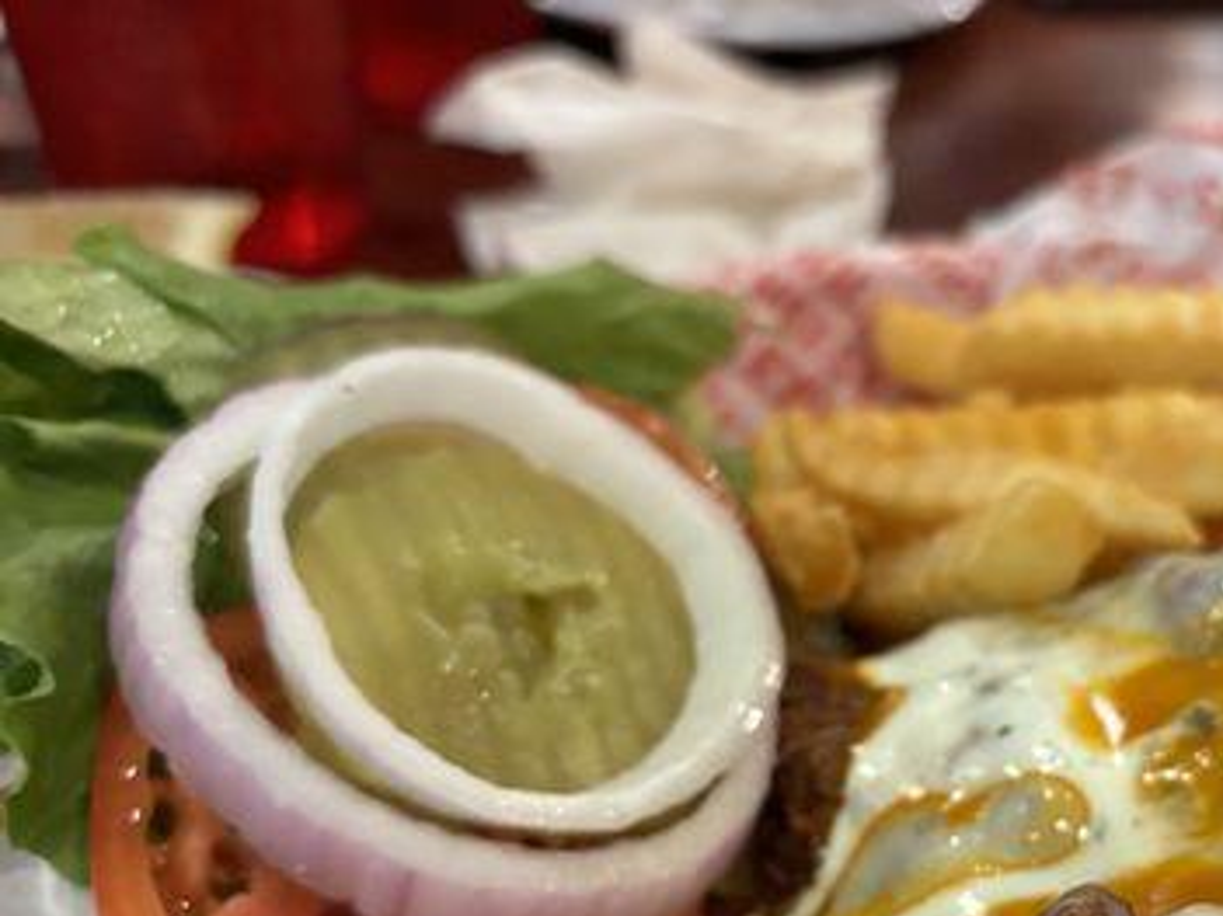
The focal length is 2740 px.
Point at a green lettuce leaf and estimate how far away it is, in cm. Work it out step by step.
Pixel: (503, 311)
Edges: (1, 304), (733, 339)
Size in the image = sqrt((733 - 1)^2 + (339 - 304)^2) = 733 px
Real size: about 9.6 cm
Distance = focal length * real size / size in the image = 2740 * 9.6 / 733 = 35.9 cm
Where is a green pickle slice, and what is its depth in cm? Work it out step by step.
Pixel: (493, 607)
Edges: (315, 468), (660, 736)
Size in the image = sqrt((660 - 315)^2 + (736 - 468)^2) = 437 px
Real size: about 4.9 cm
Distance = focal length * real size / size in the image = 2740 * 4.9 / 437 = 30.7 cm
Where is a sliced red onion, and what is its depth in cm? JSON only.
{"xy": [350, 816], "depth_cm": 28.4}
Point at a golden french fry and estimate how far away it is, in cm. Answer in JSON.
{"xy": [1085, 433], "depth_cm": 35.6}
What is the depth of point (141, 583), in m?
0.292
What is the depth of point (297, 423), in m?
0.302
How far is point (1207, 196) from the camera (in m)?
0.429
